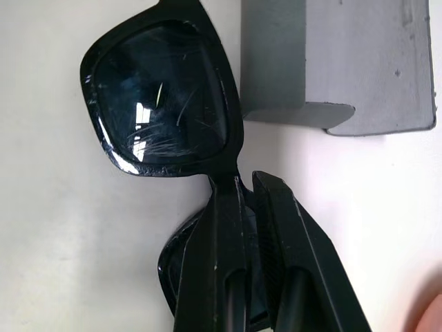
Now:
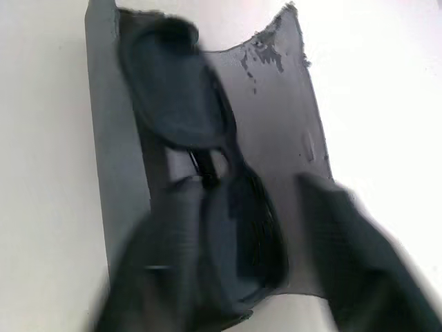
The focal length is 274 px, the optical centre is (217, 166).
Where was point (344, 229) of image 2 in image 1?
on the gripper
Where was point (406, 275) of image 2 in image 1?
on the gripper
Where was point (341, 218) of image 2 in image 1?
on the gripper
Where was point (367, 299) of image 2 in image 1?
on the gripper
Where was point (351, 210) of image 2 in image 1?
on the gripper
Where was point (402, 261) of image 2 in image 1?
on the gripper
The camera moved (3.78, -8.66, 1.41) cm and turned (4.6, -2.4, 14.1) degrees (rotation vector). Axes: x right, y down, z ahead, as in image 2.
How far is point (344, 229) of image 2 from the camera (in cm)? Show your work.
In image 1: it moves with the camera, so can't triangulate
Depth by eye ~ 6.6 cm
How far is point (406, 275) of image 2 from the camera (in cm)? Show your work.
In image 1: it moves with the camera, so can't triangulate
Depth by eye ~ 5.8 cm
